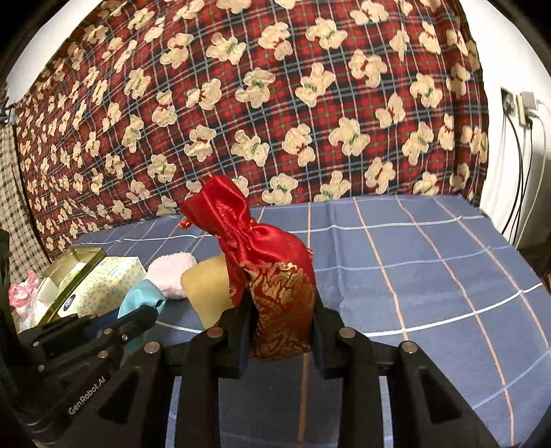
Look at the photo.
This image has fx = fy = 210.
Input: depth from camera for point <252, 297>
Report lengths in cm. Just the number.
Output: 8.7
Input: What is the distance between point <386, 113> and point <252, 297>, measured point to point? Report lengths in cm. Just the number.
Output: 38.1
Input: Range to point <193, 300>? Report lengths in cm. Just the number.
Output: 14.8
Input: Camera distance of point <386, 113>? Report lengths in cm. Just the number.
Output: 29.3
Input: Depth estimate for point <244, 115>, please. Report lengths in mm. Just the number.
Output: 331
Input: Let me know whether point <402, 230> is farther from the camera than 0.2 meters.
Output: Yep.
